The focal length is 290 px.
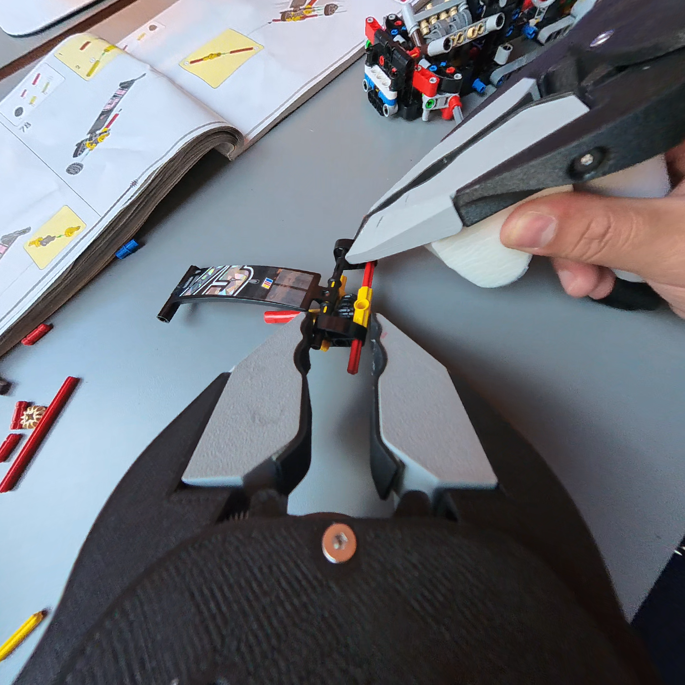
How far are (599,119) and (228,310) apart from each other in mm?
175

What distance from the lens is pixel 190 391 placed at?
0.532ft

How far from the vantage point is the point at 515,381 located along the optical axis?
15.0 centimetres

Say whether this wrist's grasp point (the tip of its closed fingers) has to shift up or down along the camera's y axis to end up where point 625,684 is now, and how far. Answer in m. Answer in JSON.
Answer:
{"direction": "down", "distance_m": 0.060}

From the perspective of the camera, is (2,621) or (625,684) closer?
(625,684)

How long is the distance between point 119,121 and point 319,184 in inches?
6.07

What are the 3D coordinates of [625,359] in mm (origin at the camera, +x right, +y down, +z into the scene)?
(147, 9, 149)

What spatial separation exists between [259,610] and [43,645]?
3.2cm

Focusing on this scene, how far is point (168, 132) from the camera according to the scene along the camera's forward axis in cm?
19.1

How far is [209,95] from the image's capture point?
232mm

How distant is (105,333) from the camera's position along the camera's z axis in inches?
6.98

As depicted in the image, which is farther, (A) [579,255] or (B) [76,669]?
(A) [579,255]

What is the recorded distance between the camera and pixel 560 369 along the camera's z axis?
0.493ft

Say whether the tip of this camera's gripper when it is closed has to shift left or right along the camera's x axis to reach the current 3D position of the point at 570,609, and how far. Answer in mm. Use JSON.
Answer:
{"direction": "right", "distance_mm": 35}

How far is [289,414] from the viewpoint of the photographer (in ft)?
0.260

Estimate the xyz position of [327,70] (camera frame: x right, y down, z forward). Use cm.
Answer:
(-1.2, -21.8, 23.0)

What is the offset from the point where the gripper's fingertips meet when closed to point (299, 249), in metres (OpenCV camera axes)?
(-0.028, -0.046, 0.034)

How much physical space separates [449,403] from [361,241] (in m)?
0.093

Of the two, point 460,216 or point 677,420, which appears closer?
point 460,216

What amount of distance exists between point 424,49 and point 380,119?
1.86 inches

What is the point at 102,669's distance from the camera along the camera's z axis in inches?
1.48

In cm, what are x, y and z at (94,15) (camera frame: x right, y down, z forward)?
(-25.2, -33.2, 29.2)

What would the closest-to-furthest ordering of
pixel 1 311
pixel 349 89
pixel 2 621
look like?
pixel 2 621
pixel 1 311
pixel 349 89

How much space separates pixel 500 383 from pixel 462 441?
9.5cm

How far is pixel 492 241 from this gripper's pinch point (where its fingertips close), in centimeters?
7.6

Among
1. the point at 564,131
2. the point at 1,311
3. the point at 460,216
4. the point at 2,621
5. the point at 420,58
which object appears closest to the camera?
the point at 564,131

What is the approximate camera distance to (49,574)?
138mm
